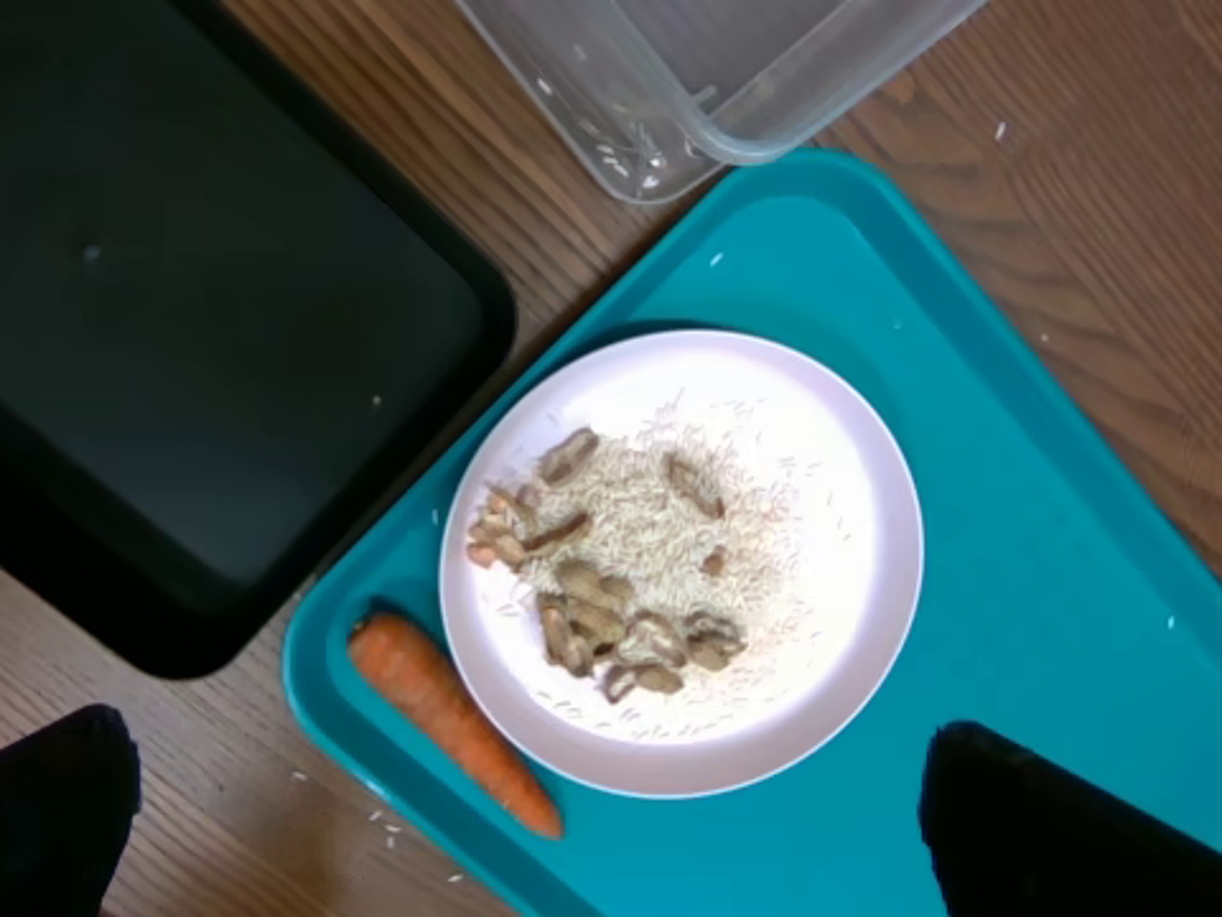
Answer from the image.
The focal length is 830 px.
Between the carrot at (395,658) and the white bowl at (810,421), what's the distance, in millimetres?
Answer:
181
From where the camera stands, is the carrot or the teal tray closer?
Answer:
carrot
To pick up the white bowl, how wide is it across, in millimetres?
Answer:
185
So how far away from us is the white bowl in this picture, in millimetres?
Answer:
319
